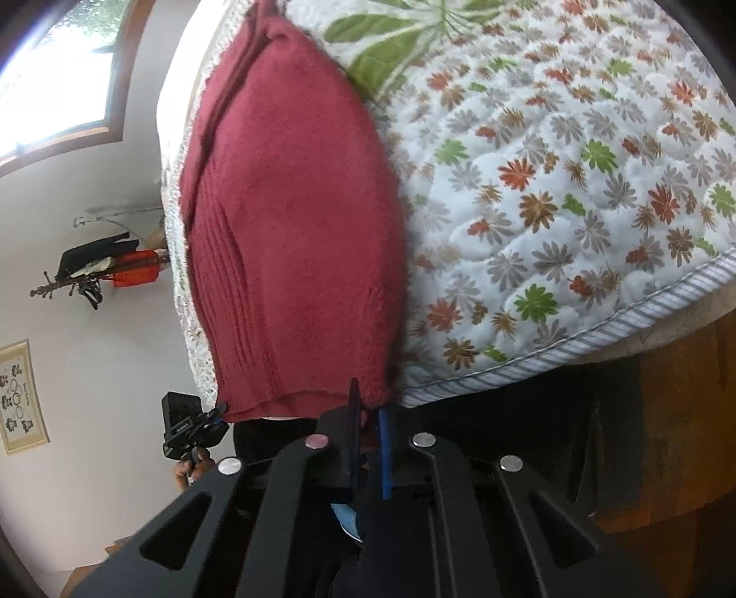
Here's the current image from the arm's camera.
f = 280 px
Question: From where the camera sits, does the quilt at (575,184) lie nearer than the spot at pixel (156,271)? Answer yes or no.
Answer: Yes

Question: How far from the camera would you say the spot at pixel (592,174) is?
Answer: Approximately 6.5 cm

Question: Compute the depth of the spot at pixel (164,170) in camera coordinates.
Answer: Approximately 80.4 cm

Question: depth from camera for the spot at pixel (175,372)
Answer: Approximately 190.2 cm

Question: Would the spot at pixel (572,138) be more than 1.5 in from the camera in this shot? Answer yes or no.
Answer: Yes

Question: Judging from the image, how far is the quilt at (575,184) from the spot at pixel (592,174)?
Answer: Approximately 0.8 cm

